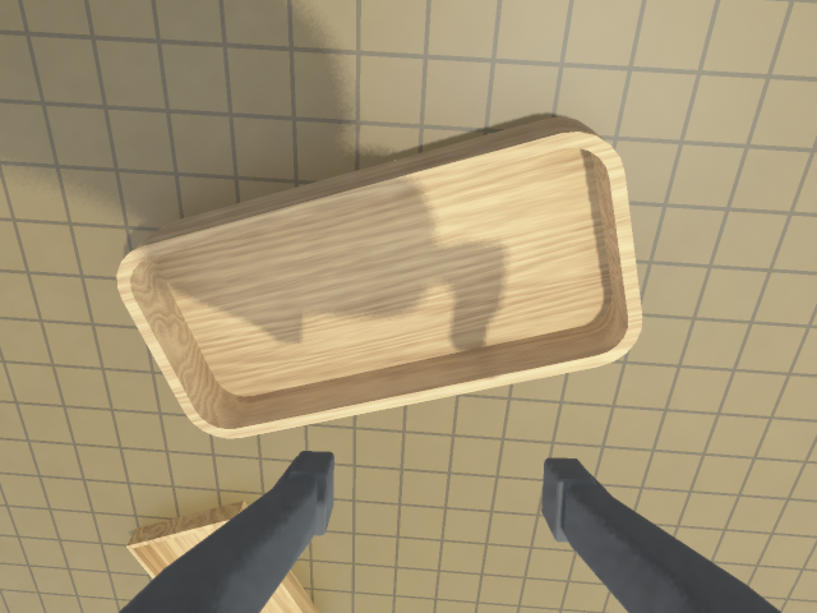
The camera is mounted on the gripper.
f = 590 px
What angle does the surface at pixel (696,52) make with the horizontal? about 0 degrees
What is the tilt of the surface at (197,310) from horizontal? about 0 degrees
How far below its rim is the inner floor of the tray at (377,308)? about 1.0 in
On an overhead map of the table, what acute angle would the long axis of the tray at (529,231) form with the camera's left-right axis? about 16 degrees
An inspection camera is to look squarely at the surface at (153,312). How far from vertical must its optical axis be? about 90 degrees
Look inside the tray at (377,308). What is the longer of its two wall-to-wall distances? about 7.5 in
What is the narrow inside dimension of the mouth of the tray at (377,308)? about 3.4 in
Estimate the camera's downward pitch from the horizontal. about 63 degrees
